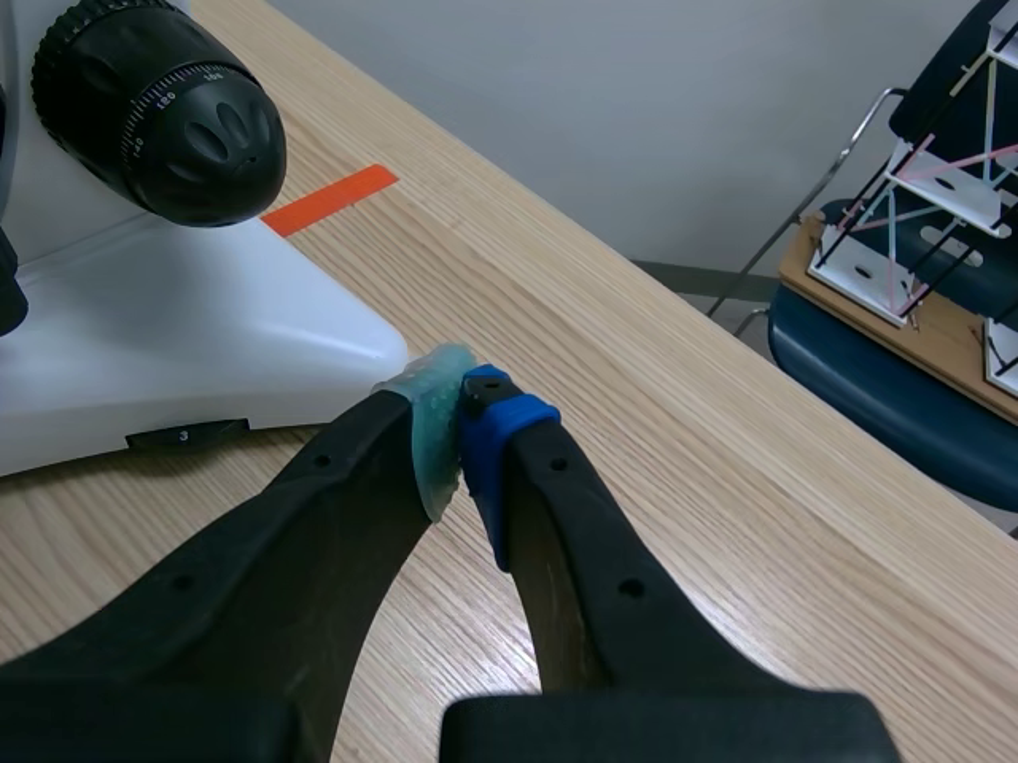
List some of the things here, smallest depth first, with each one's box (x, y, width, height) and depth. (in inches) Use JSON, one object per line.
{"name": "white microscope", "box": [0, 0, 407, 475], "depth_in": 8.8}
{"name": "orange tape strip", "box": [262, 165, 136, 72], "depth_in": 13.9}
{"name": "dark blue chair", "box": [768, 286, 250, 226], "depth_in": 31.9}
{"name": "brown wooden board", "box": [779, 218, 239, 206], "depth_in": 35.1}

